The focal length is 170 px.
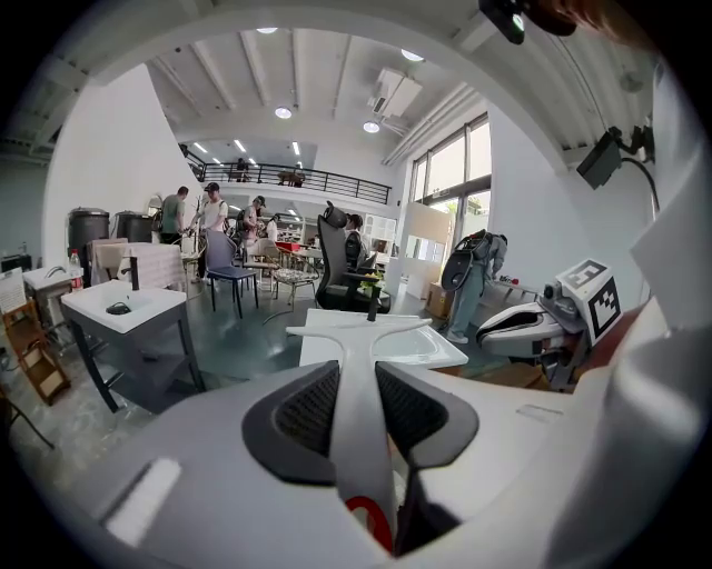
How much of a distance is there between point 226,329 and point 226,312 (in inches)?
14.57

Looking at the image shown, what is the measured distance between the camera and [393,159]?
18.513 ft

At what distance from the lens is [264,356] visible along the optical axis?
105.2 cm

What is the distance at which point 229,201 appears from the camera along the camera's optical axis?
5329 mm

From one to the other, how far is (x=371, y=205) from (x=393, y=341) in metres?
6.336

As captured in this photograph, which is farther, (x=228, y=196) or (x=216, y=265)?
(x=228, y=196)

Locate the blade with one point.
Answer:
(358, 330)

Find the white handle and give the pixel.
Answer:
(362, 412)

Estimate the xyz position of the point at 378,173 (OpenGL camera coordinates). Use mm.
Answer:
(927, 4402, -6050)

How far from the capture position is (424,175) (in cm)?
477.3

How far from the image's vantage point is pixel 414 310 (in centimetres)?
271.6

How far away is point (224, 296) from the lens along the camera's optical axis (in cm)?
188.3

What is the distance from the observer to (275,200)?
5.789m

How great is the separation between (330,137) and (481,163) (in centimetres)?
551.7

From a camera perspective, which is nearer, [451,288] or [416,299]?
[451,288]

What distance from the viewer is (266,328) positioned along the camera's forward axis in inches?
55.70

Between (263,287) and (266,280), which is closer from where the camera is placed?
(263,287)

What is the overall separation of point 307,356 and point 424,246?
140.84 inches

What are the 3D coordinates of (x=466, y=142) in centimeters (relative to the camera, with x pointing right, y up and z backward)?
(266.8, 338.0, -289.1)
